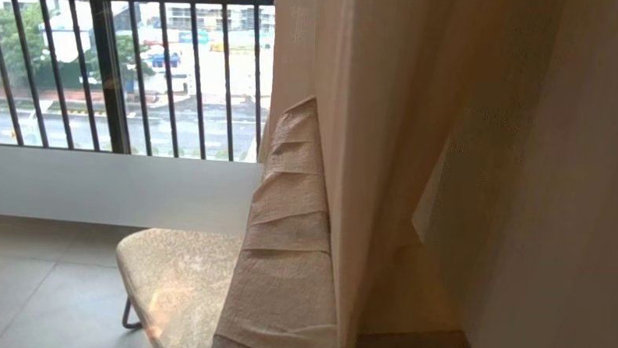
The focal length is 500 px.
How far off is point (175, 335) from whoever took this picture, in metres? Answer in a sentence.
It's roughly 1.13 meters from the lens.
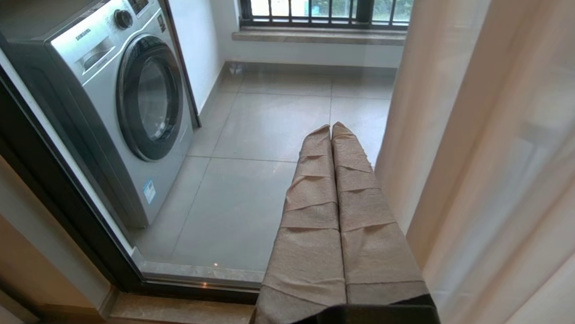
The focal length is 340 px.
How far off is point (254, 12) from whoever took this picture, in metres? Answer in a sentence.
It's roughly 1.82 meters from the lens.
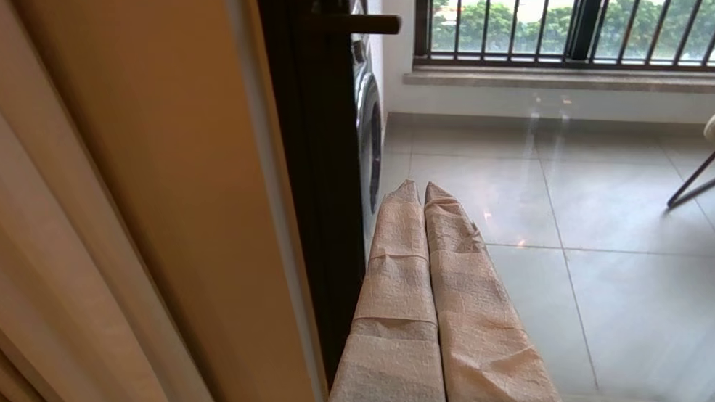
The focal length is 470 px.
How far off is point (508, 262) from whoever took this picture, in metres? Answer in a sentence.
It's roughly 1.48 meters from the lens.
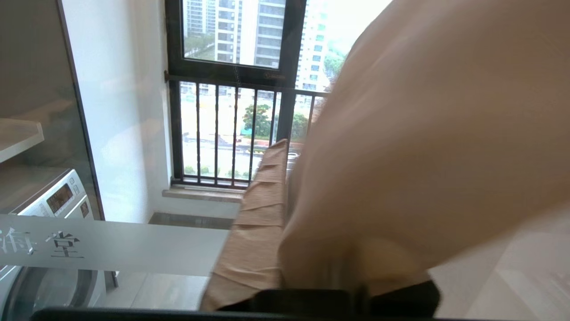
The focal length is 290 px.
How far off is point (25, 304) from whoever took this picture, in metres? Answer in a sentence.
It's roughly 0.83 meters from the lens.
